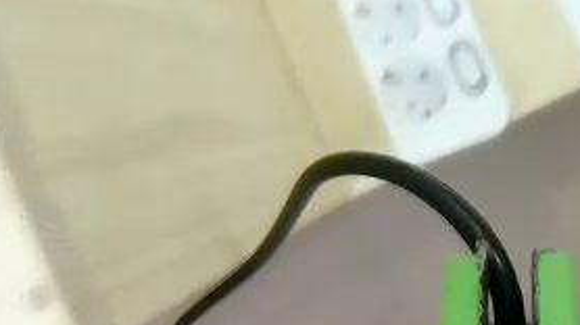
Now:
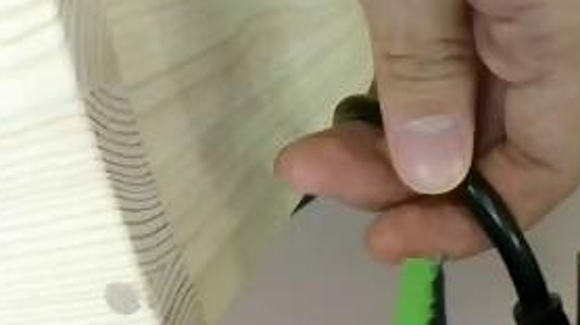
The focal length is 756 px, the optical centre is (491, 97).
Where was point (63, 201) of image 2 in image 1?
out of view
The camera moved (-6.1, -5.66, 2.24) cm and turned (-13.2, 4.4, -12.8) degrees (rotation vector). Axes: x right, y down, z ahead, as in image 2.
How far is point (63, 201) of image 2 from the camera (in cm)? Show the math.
Same point in image 1: out of view, so can't triangulate
Depth ≈ 13.8 cm
